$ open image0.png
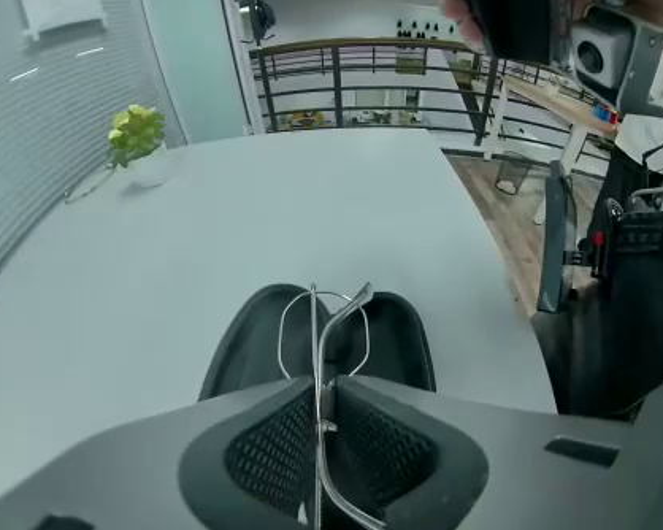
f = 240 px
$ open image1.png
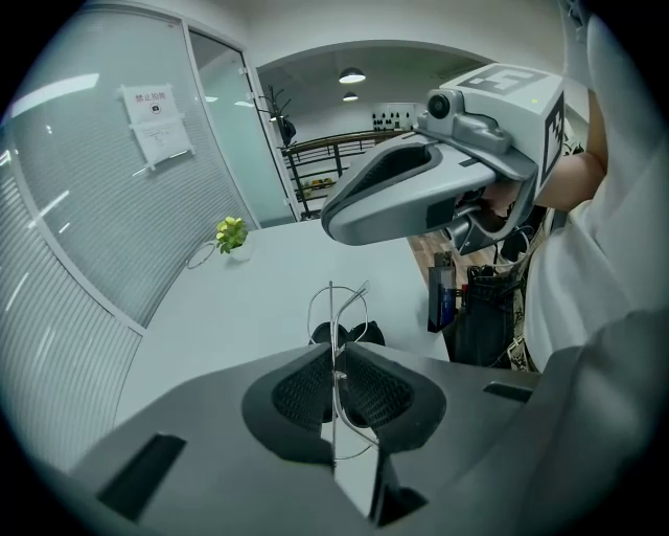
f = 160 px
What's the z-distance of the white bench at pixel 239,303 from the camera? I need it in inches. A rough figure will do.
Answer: 16 in
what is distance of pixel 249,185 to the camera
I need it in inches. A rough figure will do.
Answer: 54 in
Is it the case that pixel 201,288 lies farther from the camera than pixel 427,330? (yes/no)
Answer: yes
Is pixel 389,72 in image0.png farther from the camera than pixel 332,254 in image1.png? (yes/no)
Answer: yes
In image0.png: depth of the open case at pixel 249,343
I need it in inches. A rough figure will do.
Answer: 6 in
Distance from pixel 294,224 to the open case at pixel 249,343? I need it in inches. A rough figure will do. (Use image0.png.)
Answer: 7 in
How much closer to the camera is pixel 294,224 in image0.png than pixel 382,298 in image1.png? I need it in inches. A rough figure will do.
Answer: 2 in
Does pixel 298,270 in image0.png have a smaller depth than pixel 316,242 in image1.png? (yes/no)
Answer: yes
